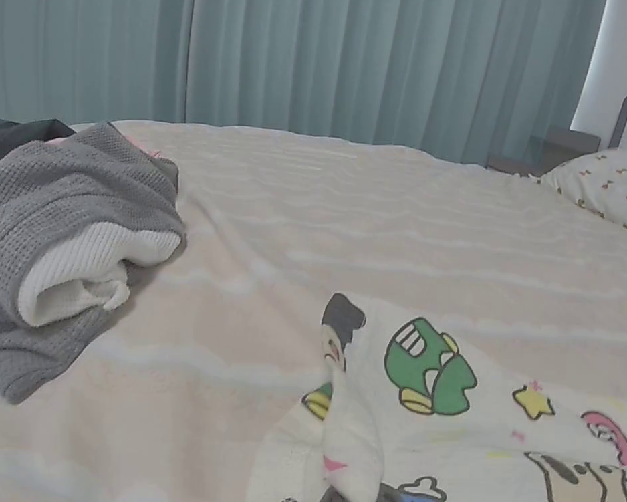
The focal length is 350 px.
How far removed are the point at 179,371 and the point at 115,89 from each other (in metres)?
1.488

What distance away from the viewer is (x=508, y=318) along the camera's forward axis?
0.224m

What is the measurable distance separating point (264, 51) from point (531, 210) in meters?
1.114

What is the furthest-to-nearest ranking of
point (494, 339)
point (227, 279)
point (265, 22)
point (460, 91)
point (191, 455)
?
point (460, 91) → point (265, 22) → point (227, 279) → point (494, 339) → point (191, 455)

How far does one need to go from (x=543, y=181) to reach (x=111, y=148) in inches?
48.76

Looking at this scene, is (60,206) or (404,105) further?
(404,105)

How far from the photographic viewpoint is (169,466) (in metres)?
0.109

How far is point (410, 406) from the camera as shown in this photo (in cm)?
11.7

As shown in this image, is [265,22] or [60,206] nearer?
[60,206]

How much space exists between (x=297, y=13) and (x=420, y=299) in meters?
1.335

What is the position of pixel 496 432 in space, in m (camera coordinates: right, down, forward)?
(0.070, 0.069, 0.110)

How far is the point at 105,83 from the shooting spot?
1.236 meters

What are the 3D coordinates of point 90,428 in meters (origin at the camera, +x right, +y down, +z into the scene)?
(-0.094, 0.068, 0.119)

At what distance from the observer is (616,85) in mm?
1069

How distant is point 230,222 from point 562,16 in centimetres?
174.2

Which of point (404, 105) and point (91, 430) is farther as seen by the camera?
point (404, 105)

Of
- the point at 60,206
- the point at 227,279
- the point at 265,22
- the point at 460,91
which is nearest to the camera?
the point at 60,206

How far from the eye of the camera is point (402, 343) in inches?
5.36

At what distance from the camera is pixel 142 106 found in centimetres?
128.6

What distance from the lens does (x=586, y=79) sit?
1246 mm

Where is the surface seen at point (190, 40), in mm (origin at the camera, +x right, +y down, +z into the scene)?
(-469, -793, 1203)

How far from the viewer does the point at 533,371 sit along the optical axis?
172 mm

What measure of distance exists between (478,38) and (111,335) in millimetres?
1598
